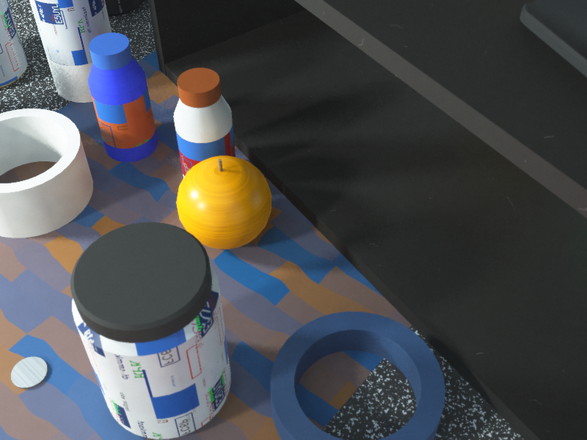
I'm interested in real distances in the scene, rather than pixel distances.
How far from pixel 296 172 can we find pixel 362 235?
0.083m

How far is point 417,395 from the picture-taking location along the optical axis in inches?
17.84

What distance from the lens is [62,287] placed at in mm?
524

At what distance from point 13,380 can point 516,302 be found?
0.332 meters

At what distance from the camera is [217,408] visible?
0.448 metres

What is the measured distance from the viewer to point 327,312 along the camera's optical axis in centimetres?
50.8

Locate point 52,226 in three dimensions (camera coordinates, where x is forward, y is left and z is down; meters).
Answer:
(0.558, 0.182, 0.005)

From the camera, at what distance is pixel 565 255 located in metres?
0.523

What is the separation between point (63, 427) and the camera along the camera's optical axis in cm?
45.1

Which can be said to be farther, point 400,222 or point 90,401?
point 400,222

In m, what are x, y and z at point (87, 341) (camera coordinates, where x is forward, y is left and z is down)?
(0.381, 0.106, 0.063)

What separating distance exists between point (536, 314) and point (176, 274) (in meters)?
0.248

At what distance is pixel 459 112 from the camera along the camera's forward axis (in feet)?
1.184

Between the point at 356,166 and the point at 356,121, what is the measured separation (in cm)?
5.6

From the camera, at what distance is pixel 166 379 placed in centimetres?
39.2

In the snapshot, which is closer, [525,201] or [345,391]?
[345,391]

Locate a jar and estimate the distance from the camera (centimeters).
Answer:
[152,328], 36.3 centimeters

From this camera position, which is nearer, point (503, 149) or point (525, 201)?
point (503, 149)
